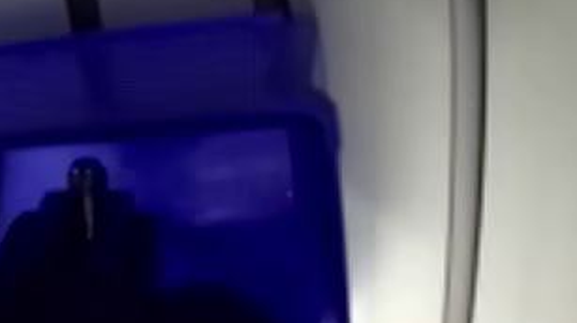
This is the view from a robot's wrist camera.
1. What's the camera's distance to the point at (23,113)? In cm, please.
12.5
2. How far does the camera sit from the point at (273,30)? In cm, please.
16.4
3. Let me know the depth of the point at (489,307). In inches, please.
8.4
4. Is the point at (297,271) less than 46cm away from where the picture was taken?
Yes.
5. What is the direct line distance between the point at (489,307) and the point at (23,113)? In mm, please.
152
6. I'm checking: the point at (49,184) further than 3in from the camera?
Yes.
